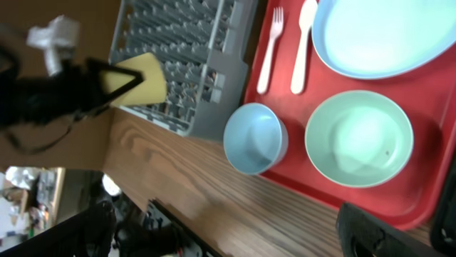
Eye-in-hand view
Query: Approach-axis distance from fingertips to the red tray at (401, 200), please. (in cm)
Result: 14.7
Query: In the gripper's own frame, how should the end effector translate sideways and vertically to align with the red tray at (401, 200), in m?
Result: right by 0.214, then down by 0.126
